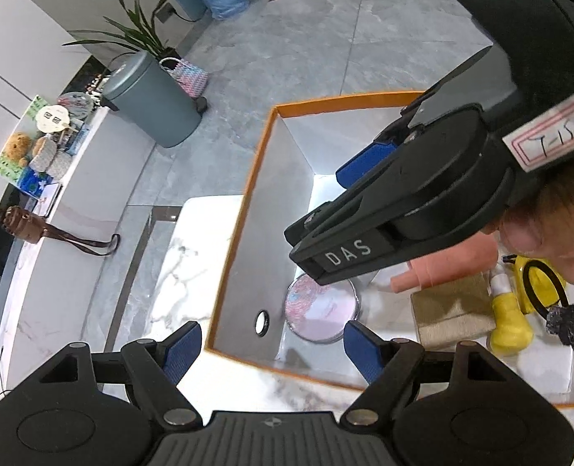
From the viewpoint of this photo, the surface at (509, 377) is 62 millimetres away.
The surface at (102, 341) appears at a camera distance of 955 millimetres.
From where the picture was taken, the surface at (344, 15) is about 1202 millimetres away.
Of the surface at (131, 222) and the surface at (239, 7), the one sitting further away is the surface at (239, 7).
